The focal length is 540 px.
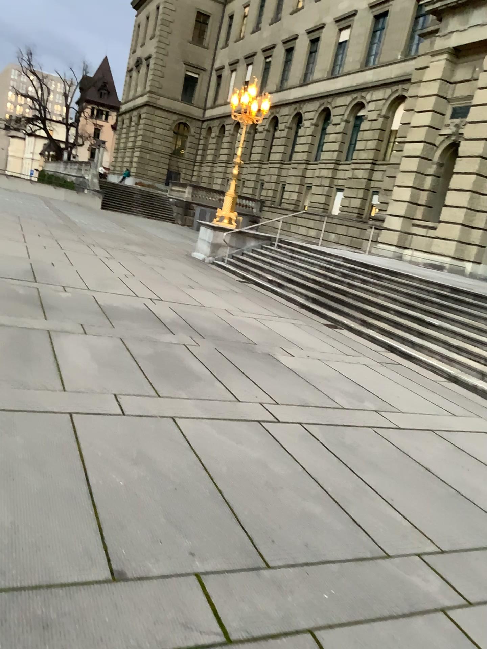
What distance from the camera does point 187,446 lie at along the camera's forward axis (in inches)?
144

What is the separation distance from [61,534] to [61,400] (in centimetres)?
157

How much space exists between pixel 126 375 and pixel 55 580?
103 inches

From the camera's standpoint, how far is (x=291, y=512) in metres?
3.11

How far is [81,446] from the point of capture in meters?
3.30

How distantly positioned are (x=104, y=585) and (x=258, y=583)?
2.26ft

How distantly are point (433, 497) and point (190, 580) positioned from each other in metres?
2.12

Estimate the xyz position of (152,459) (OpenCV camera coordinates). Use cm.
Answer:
(-56, 88, 335)

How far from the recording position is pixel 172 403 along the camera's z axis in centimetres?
438

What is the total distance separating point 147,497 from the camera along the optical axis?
2.91m

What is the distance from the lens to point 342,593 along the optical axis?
8.20ft

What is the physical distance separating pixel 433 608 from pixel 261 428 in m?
1.97

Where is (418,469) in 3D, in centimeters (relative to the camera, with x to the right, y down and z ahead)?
(137, 118, 420)

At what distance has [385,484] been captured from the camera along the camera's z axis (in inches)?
149

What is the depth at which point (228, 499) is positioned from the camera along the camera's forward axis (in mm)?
3078

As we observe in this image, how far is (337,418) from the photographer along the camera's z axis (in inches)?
194

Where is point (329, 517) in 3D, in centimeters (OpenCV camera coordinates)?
(51, 117, 315)
